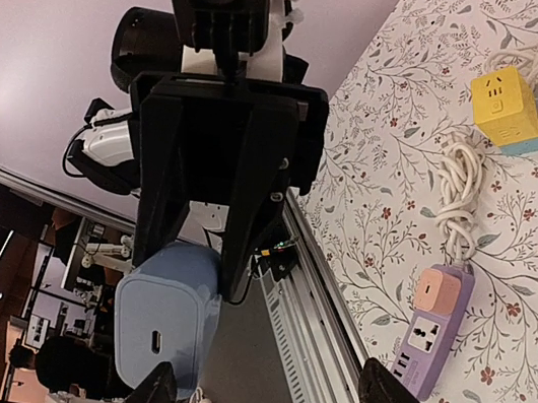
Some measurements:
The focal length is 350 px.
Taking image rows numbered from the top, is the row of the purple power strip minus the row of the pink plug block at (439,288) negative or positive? positive
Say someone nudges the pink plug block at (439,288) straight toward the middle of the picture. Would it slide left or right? left
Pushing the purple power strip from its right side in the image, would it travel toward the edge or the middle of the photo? the middle
